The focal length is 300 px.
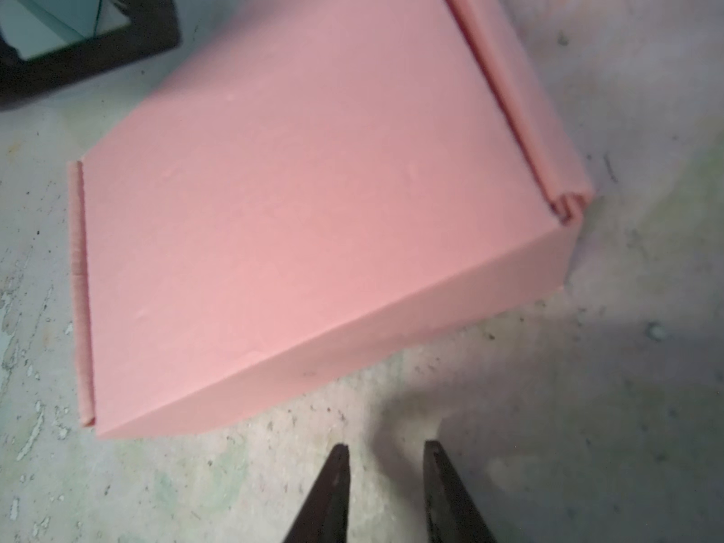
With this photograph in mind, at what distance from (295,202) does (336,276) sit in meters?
0.024

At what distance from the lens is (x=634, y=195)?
82 mm

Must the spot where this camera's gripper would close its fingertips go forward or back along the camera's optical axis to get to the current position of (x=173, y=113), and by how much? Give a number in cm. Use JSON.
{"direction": "forward", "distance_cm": 2.0}

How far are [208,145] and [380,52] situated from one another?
6.0cm

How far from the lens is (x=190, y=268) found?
3.78 inches

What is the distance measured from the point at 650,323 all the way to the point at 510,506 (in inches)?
2.42

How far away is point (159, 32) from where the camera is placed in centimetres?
12.3

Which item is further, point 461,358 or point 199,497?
point 199,497

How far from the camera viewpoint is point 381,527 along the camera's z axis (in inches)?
3.87

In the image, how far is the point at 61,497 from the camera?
0.592ft

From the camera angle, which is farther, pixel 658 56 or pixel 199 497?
pixel 199 497

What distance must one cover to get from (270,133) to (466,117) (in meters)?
0.055

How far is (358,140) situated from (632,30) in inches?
3.56

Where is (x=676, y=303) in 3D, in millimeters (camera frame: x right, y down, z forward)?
(82, 8, 74)

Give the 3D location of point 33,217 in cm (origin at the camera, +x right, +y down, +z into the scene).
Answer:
(-24.1, -3.7, 24.5)

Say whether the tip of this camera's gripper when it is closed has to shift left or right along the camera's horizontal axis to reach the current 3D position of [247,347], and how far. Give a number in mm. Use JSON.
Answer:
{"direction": "left", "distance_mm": 35}

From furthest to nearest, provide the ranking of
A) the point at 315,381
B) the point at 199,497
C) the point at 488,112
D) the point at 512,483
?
the point at 199,497 > the point at 315,381 > the point at 512,483 > the point at 488,112

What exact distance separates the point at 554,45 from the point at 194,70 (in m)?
0.119

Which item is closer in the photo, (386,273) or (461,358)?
(386,273)

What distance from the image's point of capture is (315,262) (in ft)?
0.250

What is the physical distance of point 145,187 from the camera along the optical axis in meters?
0.113

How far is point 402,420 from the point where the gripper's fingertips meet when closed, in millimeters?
14

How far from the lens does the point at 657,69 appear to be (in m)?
0.084

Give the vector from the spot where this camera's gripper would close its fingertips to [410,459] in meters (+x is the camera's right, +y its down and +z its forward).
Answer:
(0.010, 0.004, 0.006)

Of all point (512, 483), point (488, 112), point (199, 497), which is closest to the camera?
point (488, 112)

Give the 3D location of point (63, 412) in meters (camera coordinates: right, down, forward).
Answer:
(-0.177, 0.078, 0.192)

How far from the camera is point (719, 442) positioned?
0.217 feet
